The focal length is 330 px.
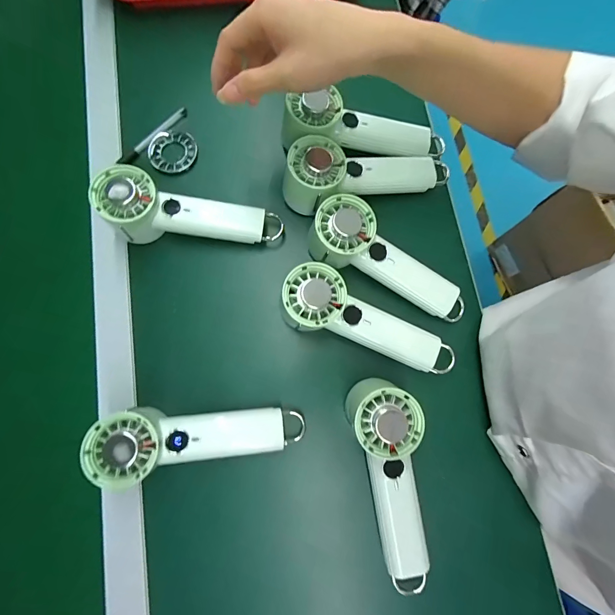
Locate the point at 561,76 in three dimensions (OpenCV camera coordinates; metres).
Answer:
(0.222, -0.202, 0.292)

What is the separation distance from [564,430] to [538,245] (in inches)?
34.94

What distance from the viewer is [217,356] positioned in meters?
0.46

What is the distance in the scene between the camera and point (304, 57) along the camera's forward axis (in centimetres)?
26.0

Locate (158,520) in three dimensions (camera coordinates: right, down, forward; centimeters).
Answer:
(-18.0, 25.8, 40.6)

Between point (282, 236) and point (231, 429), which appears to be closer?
point (231, 429)

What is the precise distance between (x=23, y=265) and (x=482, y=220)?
1272mm

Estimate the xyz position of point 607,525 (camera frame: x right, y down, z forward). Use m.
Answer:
(0.208, 0.151, 0.232)

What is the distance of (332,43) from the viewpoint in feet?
0.83

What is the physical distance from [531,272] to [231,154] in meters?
0.93

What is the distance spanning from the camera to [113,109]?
43.8 centimetres

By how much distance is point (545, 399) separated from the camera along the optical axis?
10.46 inches

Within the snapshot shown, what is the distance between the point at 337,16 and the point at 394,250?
0.21m

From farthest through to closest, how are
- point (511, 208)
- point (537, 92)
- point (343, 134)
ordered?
point (511, 208) → point (343, 134) → point (537, 92)

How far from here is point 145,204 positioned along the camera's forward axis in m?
0.35

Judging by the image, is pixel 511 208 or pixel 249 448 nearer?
pixel 249 448

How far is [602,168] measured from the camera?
269mm

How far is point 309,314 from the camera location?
33.4 cm

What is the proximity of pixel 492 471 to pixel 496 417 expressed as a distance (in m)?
0.15

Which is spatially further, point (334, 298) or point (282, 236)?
point (282, 236)

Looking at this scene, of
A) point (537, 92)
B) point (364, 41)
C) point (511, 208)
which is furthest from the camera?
point (511, 208)

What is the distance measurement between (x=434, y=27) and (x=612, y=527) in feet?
1.26

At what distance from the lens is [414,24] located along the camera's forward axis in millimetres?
256
